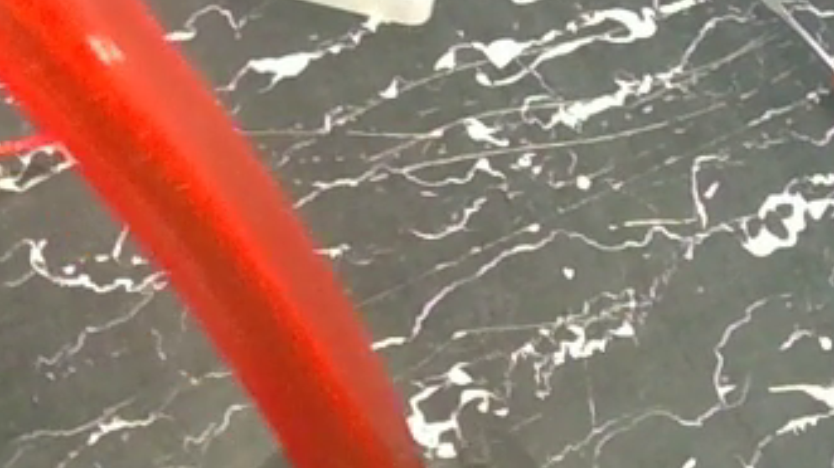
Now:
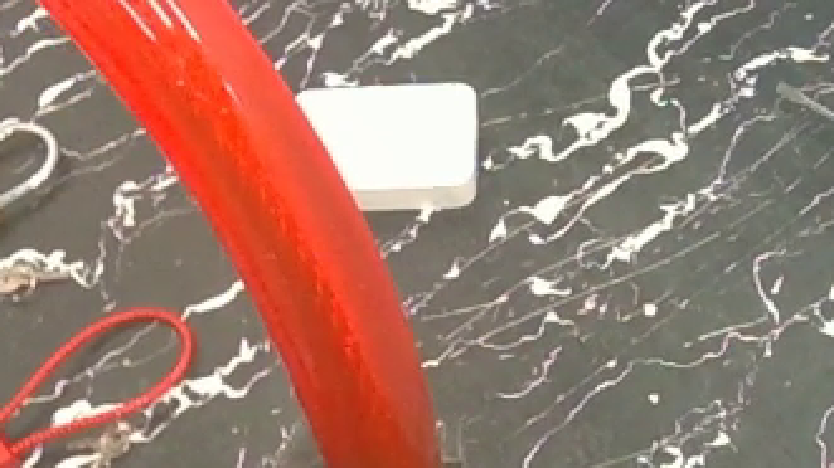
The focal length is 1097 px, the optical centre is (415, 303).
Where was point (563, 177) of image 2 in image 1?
[524, 22]
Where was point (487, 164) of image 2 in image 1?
out of view
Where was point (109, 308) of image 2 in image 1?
out of view
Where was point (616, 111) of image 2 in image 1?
out of view
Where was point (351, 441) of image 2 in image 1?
moved
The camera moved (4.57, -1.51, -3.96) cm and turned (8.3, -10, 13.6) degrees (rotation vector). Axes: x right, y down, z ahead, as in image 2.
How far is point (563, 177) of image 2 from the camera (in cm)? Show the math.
Same point in image 1: (524, 22)
Lens distortion: small
Corrected for the turn = (524, 22) rotated by (-8.3, 10, -13.6) degrees = (664, 140)
Parallax in x = 664 - 563 = 101 px
Pixels from centre = 664 - 415 = 249 px
Depth = (focal length * move right - pixels from centre * move ahead) / parallax = (1097 * 4.57 - 249 * (-3.96)) / 101 = (5013.29 - (-986.04)) / 101 = 5999.33 / 101 = 59.4 cm
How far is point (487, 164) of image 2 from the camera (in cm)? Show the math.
Same point in image 1: out of view, so can't triangulate
Depth by eye: about 60.7 cm
